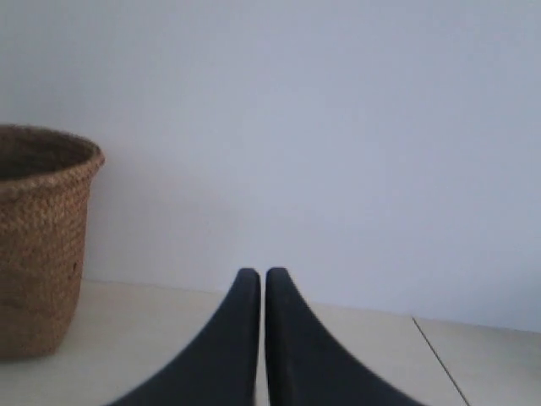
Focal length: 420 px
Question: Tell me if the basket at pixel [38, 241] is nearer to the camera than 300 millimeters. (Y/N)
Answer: N

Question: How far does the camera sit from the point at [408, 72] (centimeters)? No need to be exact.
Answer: ~58 centimeters

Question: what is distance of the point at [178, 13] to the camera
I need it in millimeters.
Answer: ~551 millimeters

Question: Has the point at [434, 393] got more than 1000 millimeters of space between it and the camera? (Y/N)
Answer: N

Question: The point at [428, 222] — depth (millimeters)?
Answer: ~667 millimeters

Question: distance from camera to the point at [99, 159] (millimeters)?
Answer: ~516 millimeters

